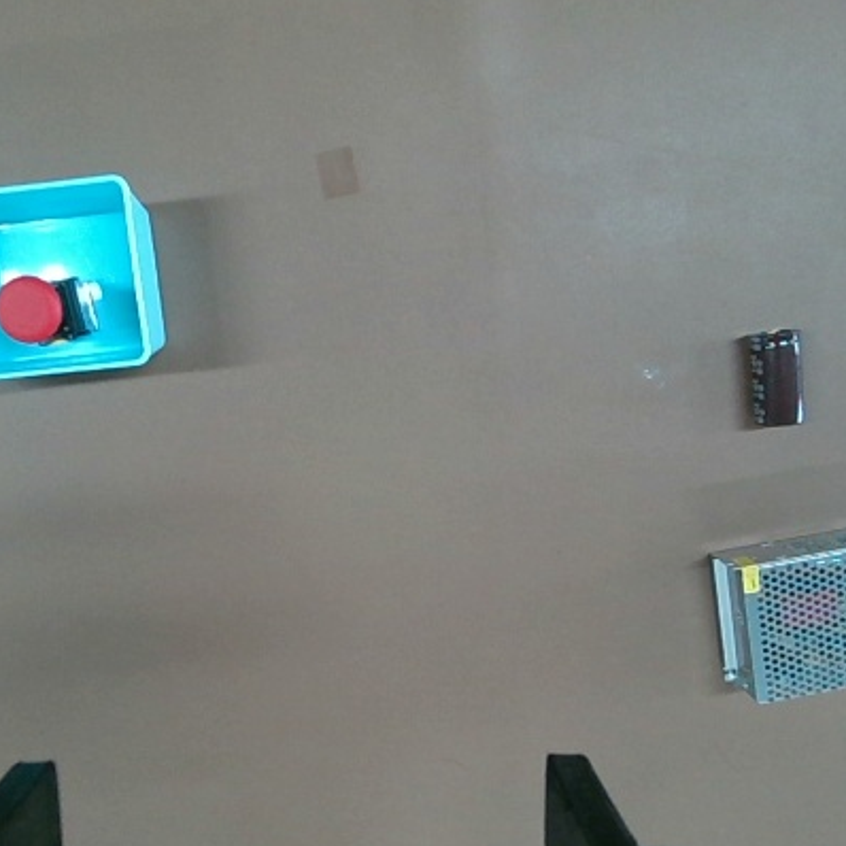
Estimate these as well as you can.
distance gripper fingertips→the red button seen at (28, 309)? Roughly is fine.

15 in

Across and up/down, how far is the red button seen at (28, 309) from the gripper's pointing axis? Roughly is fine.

left 7 in; up 5 in

